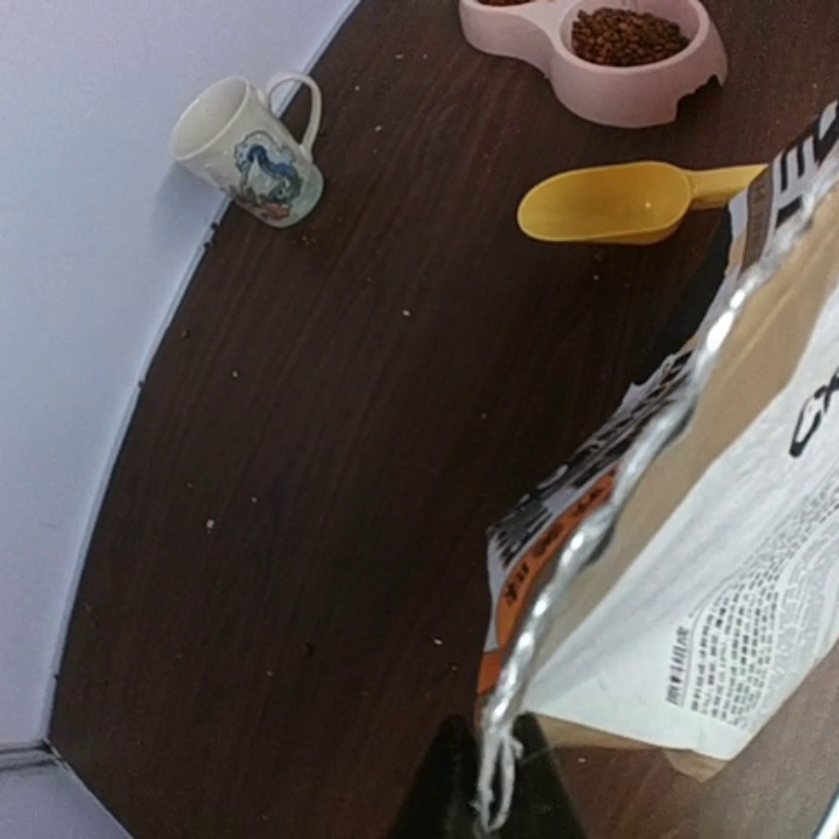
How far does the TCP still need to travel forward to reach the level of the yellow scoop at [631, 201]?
35.3 cm

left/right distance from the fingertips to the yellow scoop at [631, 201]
Right 10.1 cm

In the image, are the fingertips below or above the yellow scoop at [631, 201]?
Below

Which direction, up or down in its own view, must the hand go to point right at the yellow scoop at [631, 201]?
Up

